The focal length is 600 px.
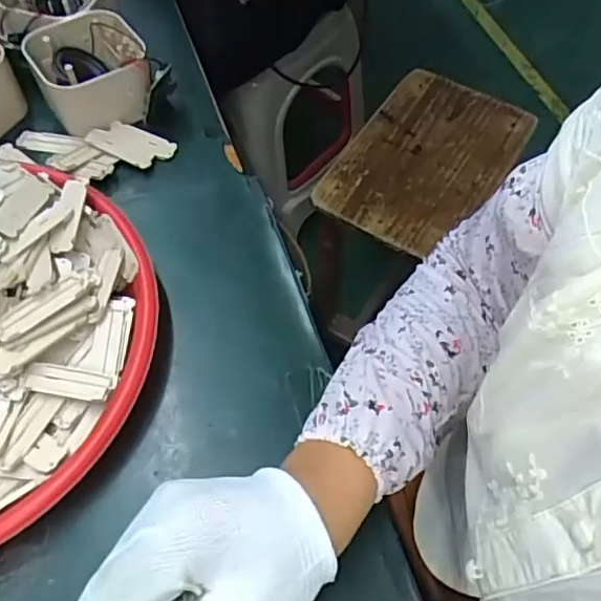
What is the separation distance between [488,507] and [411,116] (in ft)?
2.22

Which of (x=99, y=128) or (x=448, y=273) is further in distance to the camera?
(x=99, y=128)

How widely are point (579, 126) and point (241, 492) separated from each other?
0.25 m

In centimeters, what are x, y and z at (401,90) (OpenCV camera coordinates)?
(15.5, -32.3, 88.9)

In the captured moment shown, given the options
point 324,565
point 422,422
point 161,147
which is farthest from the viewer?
point 161,147

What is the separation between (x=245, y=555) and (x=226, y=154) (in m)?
0.35

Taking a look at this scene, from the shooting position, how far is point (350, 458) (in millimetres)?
321

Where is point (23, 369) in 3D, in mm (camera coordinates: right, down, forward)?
(-174, 43, 385)

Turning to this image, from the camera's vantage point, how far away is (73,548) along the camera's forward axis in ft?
1.18

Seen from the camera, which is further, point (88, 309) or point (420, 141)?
point (420, 141)

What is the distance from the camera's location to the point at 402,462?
338 millimetres

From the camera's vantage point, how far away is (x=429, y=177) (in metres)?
0.81

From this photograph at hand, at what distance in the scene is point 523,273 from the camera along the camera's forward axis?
35.4 cm

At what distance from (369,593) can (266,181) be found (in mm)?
908

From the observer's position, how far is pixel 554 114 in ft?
5.09

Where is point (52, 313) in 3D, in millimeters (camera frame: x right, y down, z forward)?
(-158, 7, 389)

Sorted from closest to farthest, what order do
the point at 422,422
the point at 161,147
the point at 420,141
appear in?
the point at 422,422 < the point at 161,147 < the point at 420,141

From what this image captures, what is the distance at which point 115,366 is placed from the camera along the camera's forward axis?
39.3 centimetres

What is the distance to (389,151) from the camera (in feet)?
2.70

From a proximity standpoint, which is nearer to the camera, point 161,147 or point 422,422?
point 422,422

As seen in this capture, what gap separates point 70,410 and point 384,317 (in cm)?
21.0

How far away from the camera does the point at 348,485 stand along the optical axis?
1.041ft

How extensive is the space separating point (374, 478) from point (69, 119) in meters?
0.39
